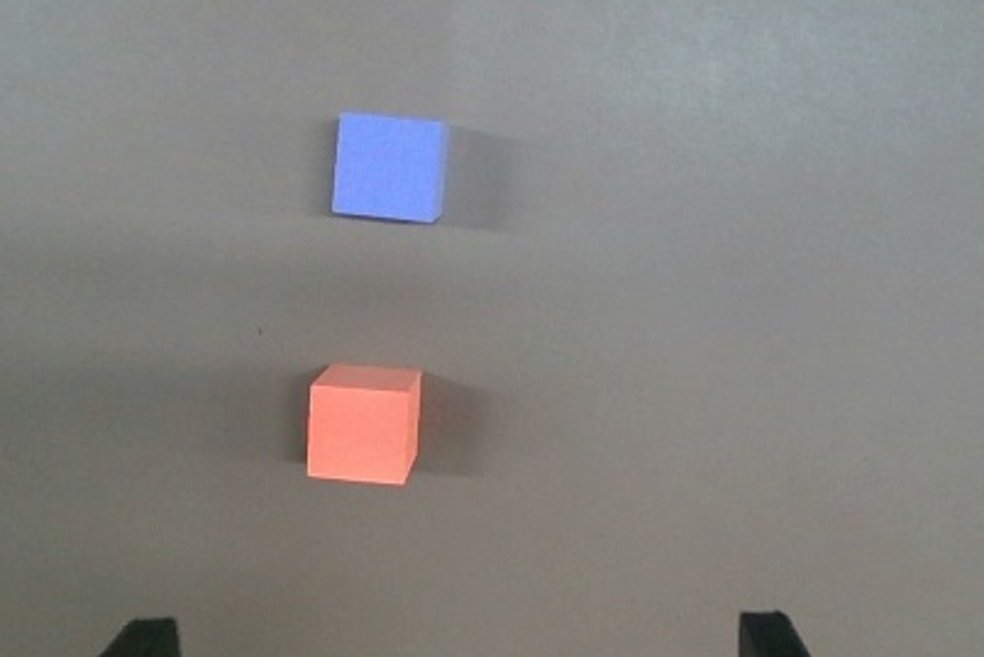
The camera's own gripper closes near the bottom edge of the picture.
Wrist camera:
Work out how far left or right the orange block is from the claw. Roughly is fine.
9 centimeters to the left or so.
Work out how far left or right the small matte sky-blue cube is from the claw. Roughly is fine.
7 centimeters to the left or so.
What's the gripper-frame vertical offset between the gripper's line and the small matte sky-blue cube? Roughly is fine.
Nudge it 8 centimeters up.
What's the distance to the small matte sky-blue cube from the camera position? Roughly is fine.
56 centimeters from the camera.
